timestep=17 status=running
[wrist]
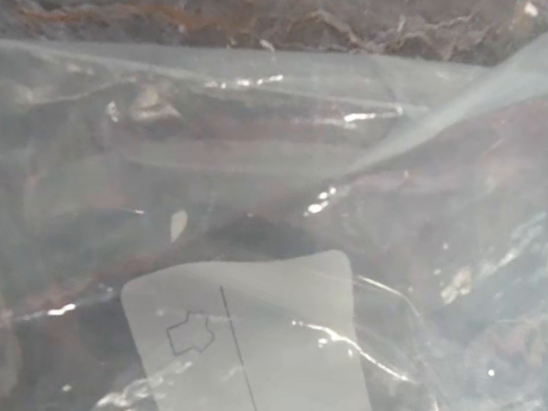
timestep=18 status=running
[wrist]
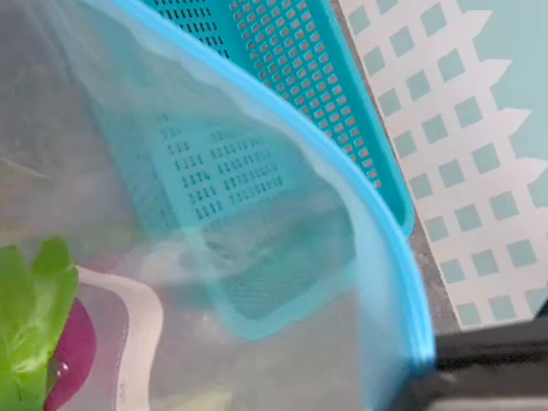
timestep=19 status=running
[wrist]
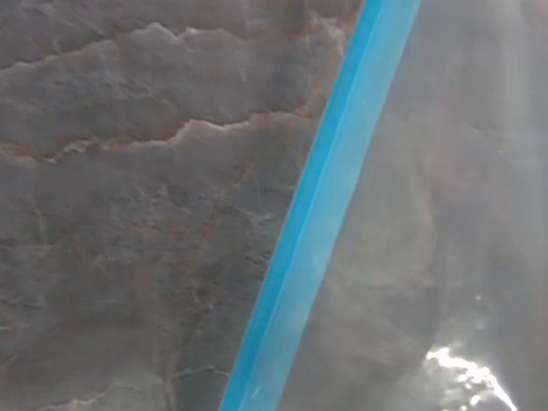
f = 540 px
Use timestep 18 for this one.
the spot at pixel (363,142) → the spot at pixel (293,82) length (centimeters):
9.5
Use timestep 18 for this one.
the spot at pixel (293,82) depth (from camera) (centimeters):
56.3
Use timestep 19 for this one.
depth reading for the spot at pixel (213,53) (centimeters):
13.2
